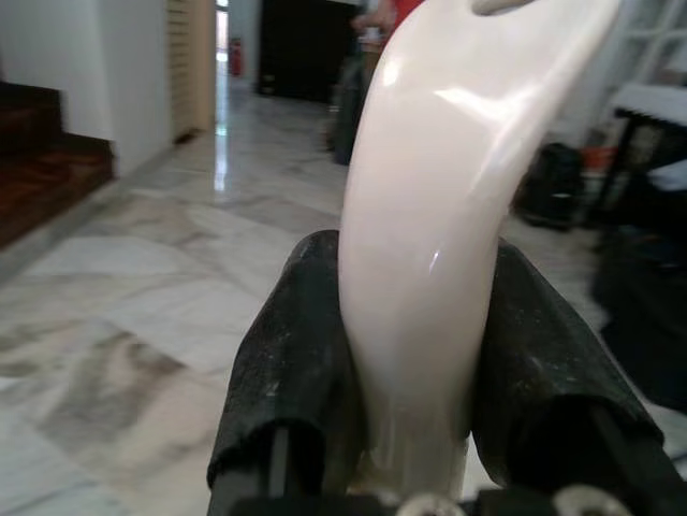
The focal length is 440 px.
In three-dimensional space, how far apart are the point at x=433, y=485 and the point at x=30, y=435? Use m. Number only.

1.073

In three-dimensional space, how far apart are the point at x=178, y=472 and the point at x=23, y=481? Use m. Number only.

0.276

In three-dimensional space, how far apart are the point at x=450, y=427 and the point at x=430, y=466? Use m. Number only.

0.008

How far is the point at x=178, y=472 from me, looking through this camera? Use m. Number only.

0.844

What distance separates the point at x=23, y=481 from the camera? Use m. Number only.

0.810

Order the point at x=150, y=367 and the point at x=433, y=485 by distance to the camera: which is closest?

point at x=433, y=485

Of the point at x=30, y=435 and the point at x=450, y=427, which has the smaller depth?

point at x=450, y=427

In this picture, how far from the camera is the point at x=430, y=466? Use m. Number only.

0.069

